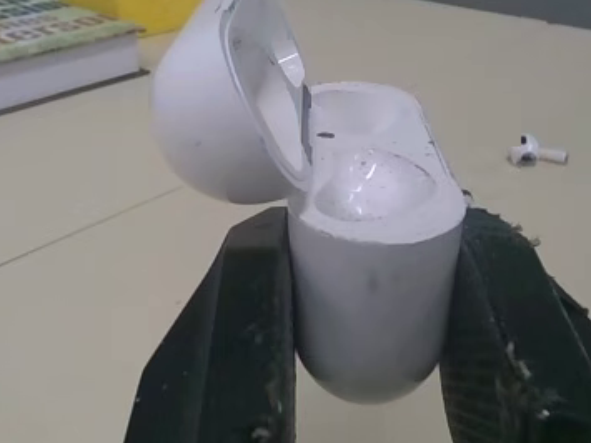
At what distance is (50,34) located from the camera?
1.511 feet

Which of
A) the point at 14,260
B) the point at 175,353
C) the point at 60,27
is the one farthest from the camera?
the point at 60,27

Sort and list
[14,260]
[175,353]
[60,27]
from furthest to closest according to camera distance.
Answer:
[60,27], [14,260], [175,353]

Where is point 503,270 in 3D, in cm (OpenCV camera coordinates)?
(2.3, 0.5, 7.2)

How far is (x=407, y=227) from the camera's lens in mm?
72

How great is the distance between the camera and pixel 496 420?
0.066 metres

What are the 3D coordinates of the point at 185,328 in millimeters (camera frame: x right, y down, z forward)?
(-11, 11, 69)

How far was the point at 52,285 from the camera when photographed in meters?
0.260

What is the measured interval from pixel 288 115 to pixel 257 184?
13mm

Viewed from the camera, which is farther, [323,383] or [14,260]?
[14,260]

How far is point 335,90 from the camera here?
10.8cm

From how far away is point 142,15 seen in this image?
1.900 ft

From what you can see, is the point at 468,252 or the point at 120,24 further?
the point at 120,24

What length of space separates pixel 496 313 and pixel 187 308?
0.106ft

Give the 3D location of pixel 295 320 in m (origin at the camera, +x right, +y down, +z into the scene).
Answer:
(0.000, 0.012, 0.082)

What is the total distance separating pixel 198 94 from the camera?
0.069 m

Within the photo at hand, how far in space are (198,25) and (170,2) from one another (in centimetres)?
56.2

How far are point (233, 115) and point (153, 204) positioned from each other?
0.844 feet

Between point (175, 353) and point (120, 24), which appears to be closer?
point (175, 353)

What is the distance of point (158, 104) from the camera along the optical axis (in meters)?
0.072

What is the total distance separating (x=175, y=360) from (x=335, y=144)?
0.038 meters

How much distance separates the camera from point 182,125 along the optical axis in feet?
0.231

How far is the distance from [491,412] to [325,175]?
0.032 meters
